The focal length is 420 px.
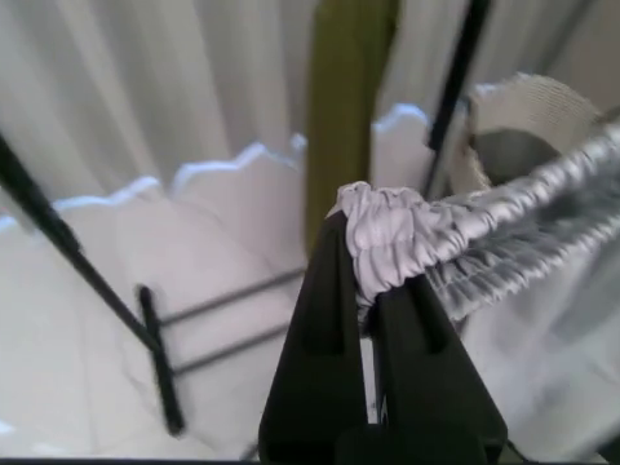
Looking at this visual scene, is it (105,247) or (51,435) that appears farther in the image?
(105,247)

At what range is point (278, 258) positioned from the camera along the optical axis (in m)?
1.23

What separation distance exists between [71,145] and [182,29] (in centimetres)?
45.4

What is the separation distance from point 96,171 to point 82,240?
0.702ft

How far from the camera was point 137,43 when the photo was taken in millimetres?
1062

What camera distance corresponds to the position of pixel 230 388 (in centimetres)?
101.0

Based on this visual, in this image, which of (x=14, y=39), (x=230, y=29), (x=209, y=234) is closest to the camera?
(x=14, y=39)

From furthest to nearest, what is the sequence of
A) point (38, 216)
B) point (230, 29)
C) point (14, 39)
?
1. point (230, 29)
2. point (14, 39)
3. point (38, 216)

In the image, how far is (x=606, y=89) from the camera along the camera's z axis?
4.475 ft

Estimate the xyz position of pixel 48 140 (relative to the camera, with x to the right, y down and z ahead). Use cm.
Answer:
(-71.7, -25.4, 115.9)

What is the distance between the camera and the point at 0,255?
1.23 m

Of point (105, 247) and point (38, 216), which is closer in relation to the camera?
point (38, 216)

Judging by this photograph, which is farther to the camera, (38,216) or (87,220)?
(87,220)

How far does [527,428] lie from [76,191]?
1.40 m

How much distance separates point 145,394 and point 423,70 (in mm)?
1334

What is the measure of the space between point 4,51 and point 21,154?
297mm

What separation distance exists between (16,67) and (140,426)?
2.917 feet

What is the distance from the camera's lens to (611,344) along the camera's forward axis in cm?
106.2

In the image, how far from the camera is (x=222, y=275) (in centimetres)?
119.9

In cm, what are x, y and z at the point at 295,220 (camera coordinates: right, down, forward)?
(-4.5, -3.8, 130.8)

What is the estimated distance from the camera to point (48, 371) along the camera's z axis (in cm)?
103.7

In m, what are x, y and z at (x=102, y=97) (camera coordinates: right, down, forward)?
(-0.558, -0.364, 1.136)

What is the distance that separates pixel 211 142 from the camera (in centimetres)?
136.9
